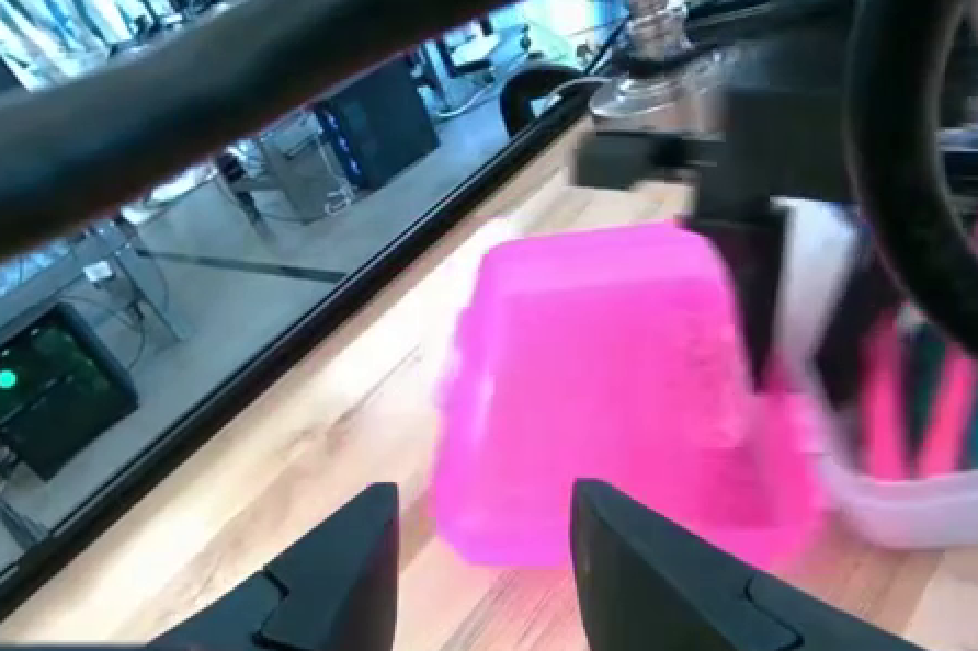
**Left or right of the gripper: the lid at (617, 386)?
A) right
B) left**
A

**Forward distance along the gripper's axis, fingertips to the lid at (617, 386)?
A) 228 millimetres
B) 125 millimetres**
A

